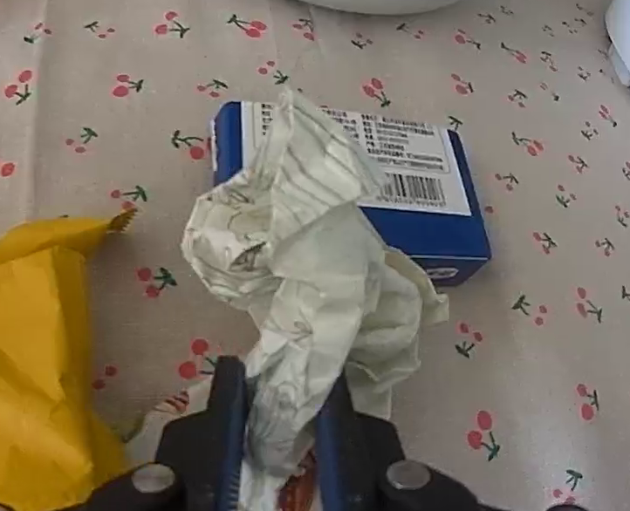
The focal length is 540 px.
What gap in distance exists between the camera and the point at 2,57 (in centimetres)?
18.4

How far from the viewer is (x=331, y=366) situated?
0.10 metres

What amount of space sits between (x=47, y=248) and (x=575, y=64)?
306 millimetres

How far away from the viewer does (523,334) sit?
181 mm

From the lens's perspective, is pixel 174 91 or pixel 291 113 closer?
pixel 291 113

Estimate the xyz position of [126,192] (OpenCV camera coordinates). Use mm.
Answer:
(-63, -21, 171)

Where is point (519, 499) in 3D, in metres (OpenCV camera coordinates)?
(0.070, 0.082, 0.159)

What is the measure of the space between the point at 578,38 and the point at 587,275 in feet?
0.66

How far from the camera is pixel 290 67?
22.0 cm

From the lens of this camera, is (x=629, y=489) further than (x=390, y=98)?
No

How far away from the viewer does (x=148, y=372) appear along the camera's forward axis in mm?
148

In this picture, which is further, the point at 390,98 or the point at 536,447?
the point at 390,98

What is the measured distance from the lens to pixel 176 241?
0.17 metres

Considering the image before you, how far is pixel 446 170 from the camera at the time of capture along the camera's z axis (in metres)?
0.19

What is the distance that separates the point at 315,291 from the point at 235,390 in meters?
0.03

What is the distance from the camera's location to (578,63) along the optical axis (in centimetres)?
29.5

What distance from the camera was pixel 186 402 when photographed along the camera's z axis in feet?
0.48

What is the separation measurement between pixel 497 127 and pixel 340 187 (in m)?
0.15

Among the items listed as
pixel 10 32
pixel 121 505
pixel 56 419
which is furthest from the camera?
pixel 10 32

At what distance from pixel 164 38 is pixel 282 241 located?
148 mm

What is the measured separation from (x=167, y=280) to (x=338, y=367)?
79 mm

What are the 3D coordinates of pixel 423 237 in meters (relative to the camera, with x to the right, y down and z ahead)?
(0.035, -0.006, 0.170)

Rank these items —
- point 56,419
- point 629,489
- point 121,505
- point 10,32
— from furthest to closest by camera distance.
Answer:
point 10,32 → point 629,489 → point 56,419 → point 121,505
